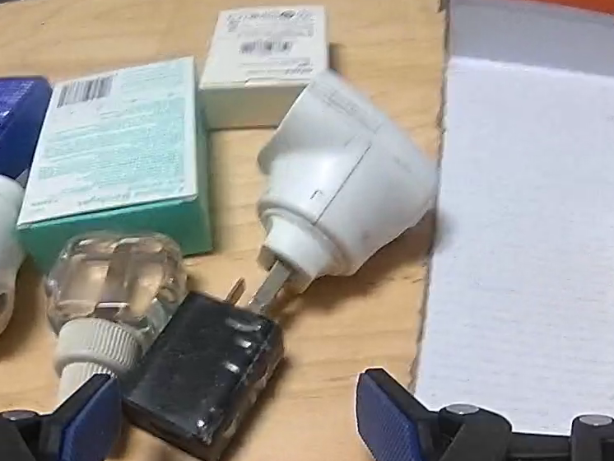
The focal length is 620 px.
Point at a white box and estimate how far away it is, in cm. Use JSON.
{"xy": [269, 64], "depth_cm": 28.0}
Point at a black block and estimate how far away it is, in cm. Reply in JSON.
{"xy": [211, 385], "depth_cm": 17.7}
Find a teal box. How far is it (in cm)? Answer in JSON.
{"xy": [125, 155], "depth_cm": 23.9}
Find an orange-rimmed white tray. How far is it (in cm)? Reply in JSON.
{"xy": [561, 237], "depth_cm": 21.7}
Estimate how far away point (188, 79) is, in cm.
27.1
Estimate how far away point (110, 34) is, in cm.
38.2
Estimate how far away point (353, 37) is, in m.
0.34
